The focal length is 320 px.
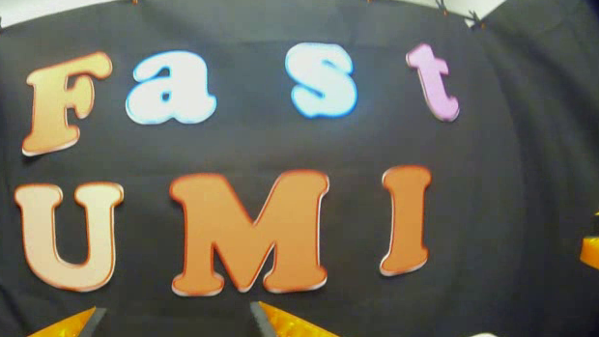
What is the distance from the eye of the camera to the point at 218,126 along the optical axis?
54.6 cm

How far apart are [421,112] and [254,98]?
38.1 cm

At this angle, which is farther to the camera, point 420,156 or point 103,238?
point 420,156

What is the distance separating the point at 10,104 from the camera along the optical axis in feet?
1.44

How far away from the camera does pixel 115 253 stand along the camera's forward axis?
474 millimetres

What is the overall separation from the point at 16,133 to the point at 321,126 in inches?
25.49

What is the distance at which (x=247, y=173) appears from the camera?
0.55 m

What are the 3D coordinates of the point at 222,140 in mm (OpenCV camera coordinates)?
(-138, -58, 546)

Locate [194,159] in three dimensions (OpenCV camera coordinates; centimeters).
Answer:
(-18.7, -1.8, 53.1)

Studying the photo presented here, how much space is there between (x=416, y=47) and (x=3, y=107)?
96.4 cm

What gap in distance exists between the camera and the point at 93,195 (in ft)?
1.54

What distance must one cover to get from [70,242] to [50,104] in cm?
33.7

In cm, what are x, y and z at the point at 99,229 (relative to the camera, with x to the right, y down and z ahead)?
(-36.0, 13.2, 46.9)

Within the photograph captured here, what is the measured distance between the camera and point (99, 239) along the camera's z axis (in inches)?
18.43

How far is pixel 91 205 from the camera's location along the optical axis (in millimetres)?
467

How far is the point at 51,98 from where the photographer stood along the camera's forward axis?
18.23 inches

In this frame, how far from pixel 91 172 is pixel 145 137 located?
0.14 metres

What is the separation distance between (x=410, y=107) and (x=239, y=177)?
0.41 metres

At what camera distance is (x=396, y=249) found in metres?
0.60
